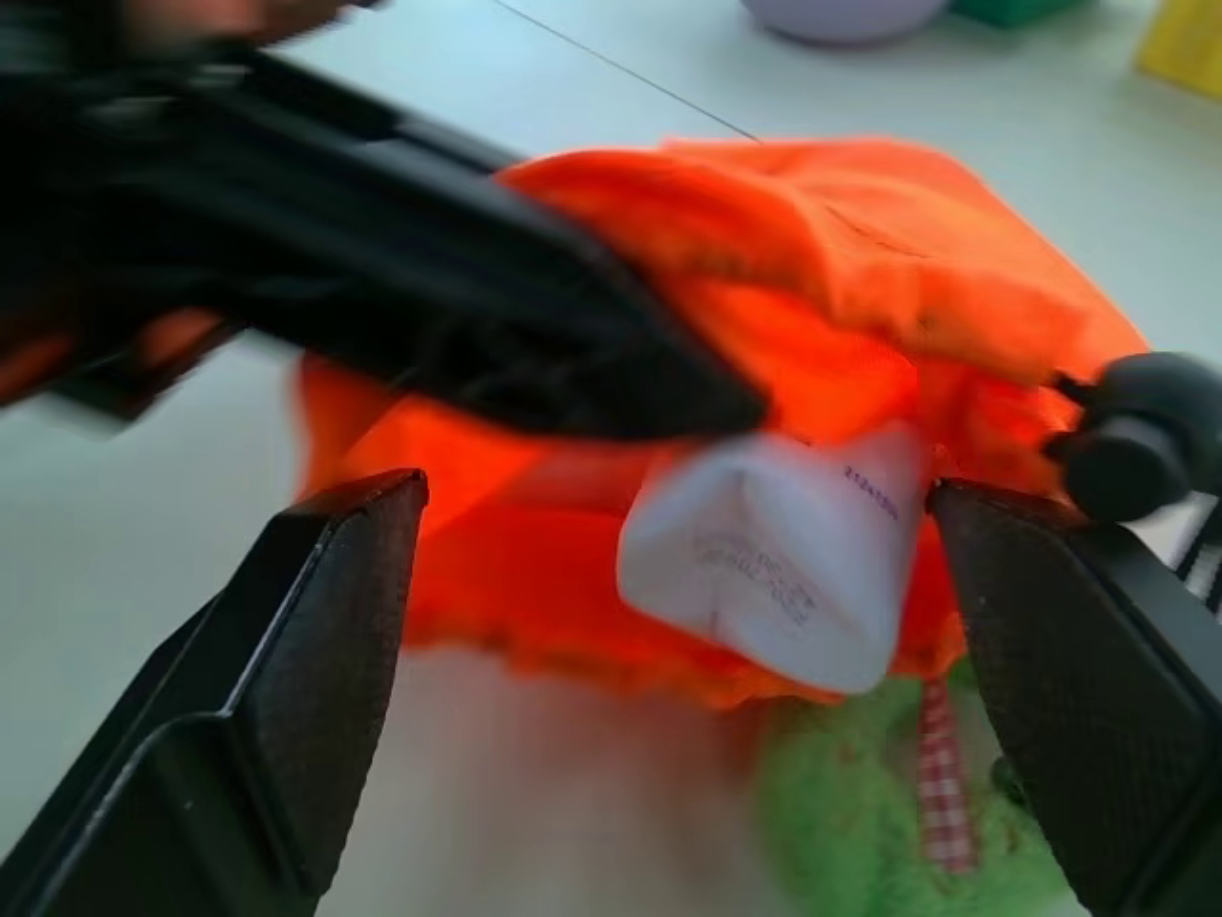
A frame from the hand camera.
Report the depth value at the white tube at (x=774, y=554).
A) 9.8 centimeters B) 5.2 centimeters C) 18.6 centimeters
A
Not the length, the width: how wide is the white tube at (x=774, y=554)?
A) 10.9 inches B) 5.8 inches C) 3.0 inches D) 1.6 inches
D
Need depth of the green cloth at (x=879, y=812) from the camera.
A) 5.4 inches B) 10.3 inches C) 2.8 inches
A
